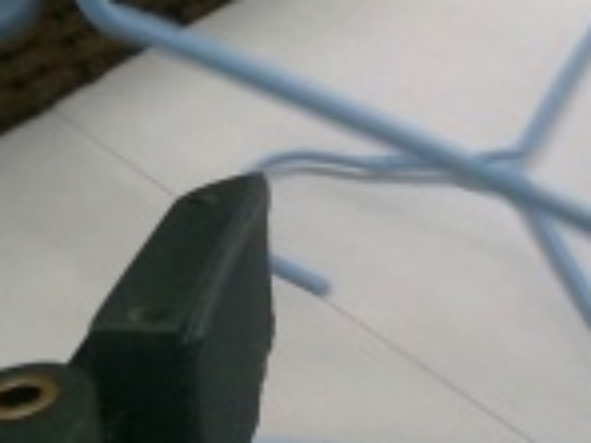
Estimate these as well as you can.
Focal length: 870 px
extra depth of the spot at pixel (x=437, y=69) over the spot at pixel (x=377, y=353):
0.09 m
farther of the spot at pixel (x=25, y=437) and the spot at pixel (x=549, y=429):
The spot at pixel (x=549, y=429)
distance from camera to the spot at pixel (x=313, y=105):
0.33 m
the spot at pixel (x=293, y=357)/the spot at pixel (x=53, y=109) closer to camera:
The spot at pixel (x=293, y=357)
